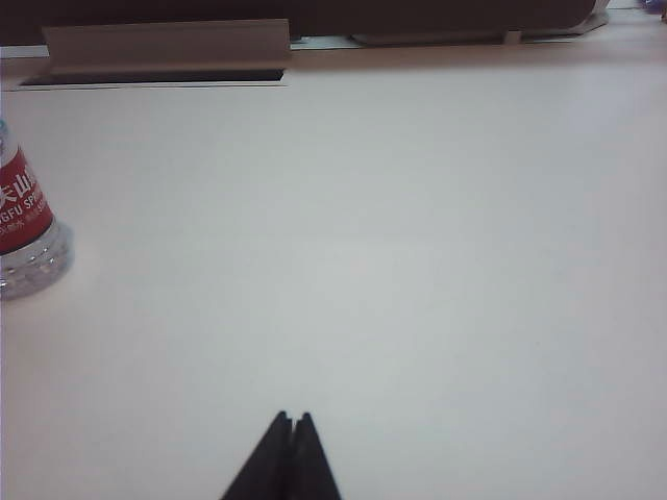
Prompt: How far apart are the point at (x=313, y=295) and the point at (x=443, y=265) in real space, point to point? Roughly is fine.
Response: 0.09 meters

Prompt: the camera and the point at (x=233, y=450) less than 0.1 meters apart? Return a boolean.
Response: False

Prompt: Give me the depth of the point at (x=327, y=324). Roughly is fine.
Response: 0.28 meters

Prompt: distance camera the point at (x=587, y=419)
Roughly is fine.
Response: 0.22 meters

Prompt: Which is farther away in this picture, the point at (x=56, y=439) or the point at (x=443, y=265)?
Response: The point at (x=443, y=265)

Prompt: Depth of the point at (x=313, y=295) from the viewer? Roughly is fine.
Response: 0.30 meters

